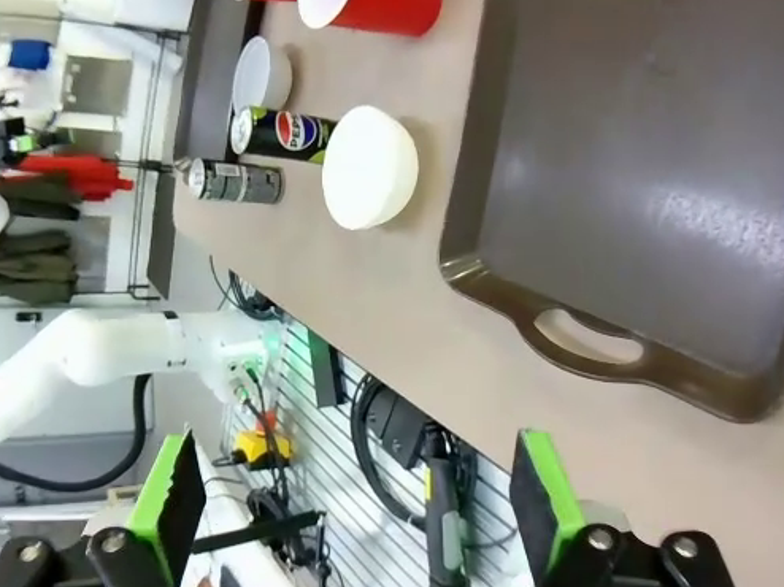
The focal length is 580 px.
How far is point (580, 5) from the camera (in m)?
0.36
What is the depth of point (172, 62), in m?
4.02
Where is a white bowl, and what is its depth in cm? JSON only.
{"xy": [262, 84], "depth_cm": 72.4}
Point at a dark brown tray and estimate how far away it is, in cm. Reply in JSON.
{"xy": [649, 161], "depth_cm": 32.4}
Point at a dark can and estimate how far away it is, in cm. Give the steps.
Pixel: (262, 132)
Edge pixels: (279, 156), (285, 112)
Apparent size = √((285 - 279)² + (156 - 112)²) = 44 px
Real size ≈ 4.7 cm
Depth = focal length · real size / apparent size = 580 · 4.7 / 44 = 62.0 cm
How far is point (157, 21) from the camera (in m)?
3.71
